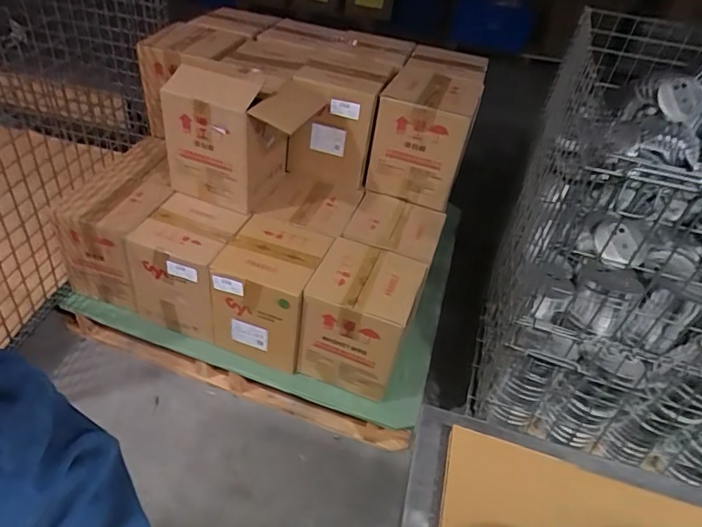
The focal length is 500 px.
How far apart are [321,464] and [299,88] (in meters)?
0.88

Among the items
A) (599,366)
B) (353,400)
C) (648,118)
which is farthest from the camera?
(648,118)

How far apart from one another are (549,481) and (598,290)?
78.3cm

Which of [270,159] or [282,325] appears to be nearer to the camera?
[282,325]

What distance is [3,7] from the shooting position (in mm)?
1536

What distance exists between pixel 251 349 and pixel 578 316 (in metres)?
0.75

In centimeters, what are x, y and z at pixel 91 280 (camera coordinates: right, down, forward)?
(-66.0, 4.3, 123.5)

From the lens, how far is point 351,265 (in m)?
1.15

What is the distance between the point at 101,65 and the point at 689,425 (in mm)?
1831

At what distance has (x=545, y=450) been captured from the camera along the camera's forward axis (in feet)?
1.66

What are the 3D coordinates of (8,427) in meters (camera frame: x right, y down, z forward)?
(-0.171, 0.082, 0.239)

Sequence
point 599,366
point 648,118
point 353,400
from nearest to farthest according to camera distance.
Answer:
point 599,366
point 353,400
point 648,118

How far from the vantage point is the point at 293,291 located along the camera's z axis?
1068 millimetres

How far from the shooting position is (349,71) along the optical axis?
4.345 feet

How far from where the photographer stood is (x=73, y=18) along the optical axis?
1487mm

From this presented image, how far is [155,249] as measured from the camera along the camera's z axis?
1098mm

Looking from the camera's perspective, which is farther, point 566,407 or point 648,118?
point 648,118

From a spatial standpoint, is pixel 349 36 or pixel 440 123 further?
pixel 349 36

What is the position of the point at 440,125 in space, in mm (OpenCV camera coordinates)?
(214, -332, 1232)

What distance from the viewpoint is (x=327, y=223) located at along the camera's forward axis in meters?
1.23

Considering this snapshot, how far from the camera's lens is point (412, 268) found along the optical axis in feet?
3.84

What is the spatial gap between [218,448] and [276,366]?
0.785 ft

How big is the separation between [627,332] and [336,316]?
2.158 feet
